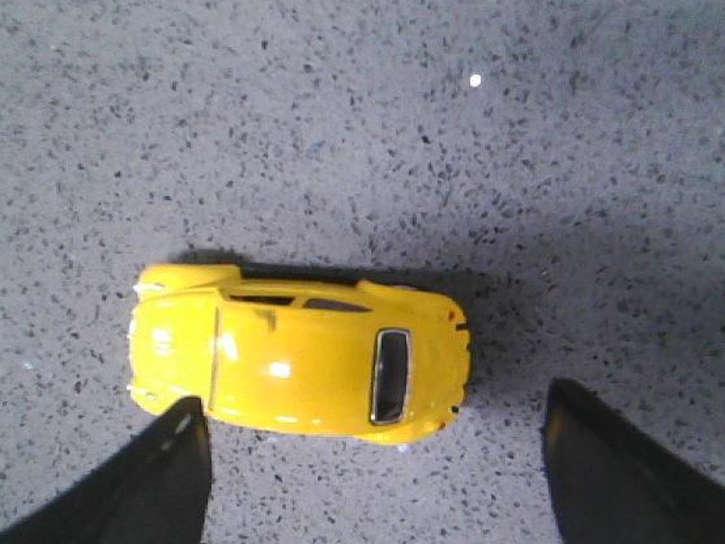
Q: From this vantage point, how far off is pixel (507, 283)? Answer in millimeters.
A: Approx. 199 millimeters
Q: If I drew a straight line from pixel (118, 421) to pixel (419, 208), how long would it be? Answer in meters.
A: Approx. 0.126 meters
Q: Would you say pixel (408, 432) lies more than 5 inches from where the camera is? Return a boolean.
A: True
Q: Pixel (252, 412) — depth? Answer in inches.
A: Approx. 6.9 inches
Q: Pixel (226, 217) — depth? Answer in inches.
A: Approx. 8.4 inches
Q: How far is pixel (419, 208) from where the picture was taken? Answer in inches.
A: Approx. 8.0 inches
